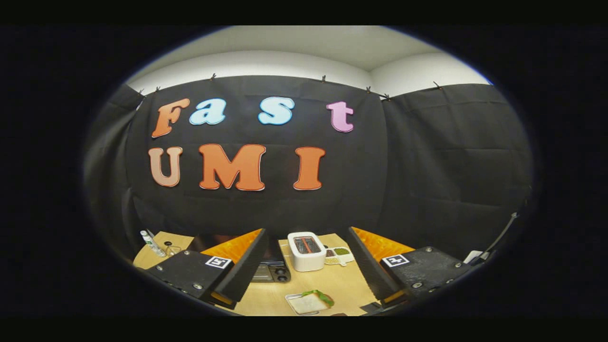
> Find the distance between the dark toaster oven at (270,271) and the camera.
~40.4cm.
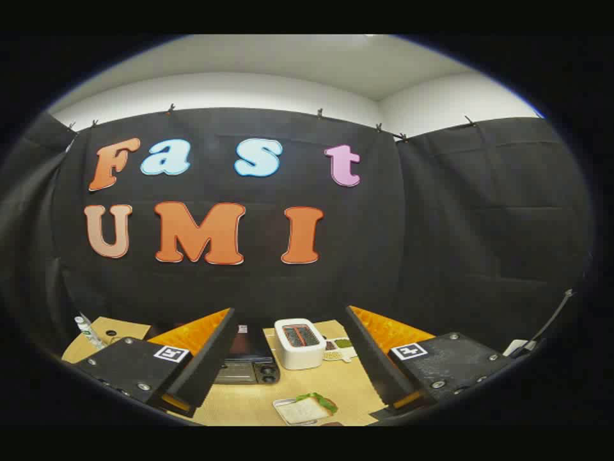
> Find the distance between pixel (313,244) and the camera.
~86.0cm.
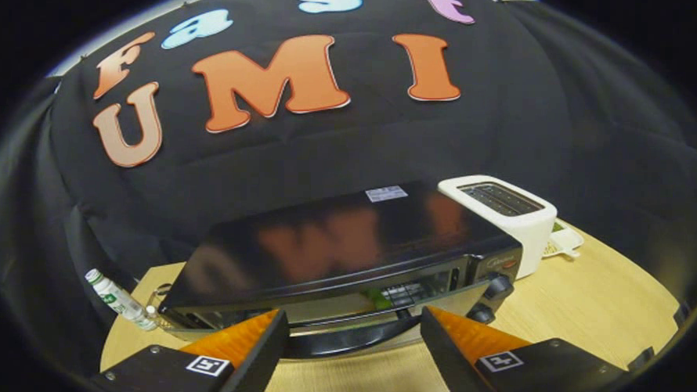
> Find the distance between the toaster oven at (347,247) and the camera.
~23.6cm.
